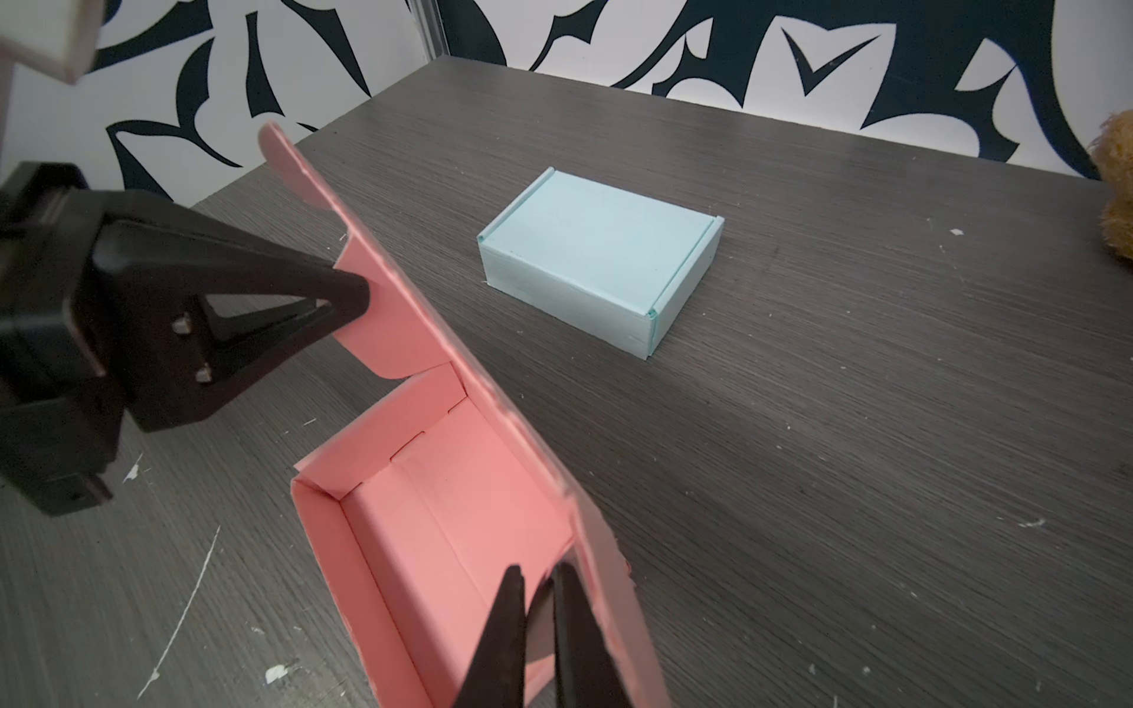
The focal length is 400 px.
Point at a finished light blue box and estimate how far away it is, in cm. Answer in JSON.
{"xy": [599, 254], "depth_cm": 27.9}
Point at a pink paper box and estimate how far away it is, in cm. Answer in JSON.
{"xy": [438, 495], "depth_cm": 23.6}
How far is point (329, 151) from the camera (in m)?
0.53
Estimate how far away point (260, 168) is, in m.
0.53
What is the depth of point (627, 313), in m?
0.25
